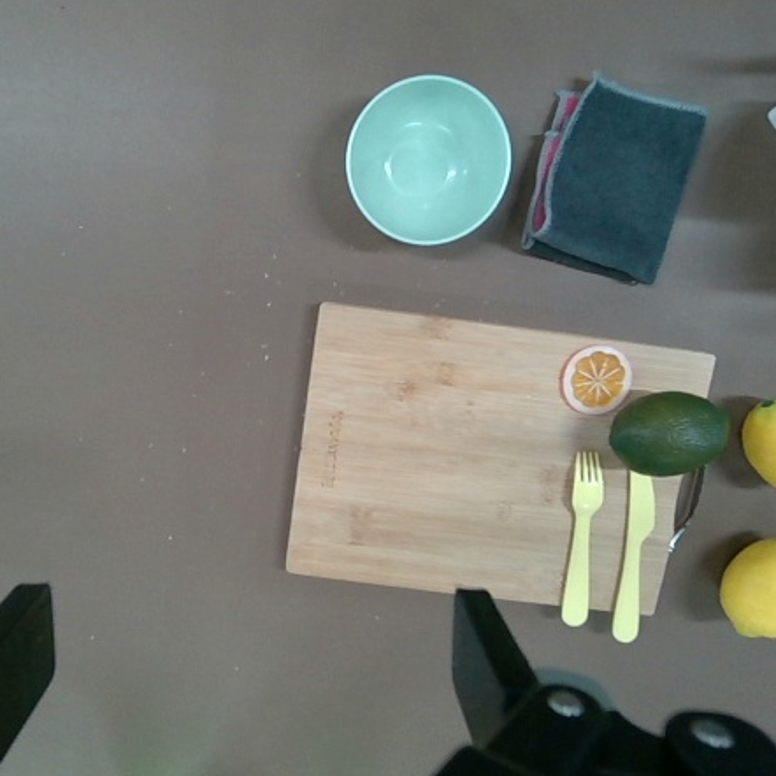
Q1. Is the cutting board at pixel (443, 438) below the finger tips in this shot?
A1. No.

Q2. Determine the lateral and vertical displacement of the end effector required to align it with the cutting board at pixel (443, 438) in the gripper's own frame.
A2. 13.1 cm to the right and 5.4 cm down.

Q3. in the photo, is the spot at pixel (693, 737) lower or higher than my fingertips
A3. Lower.

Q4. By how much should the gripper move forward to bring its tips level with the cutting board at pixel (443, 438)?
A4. ~40.0 cm.

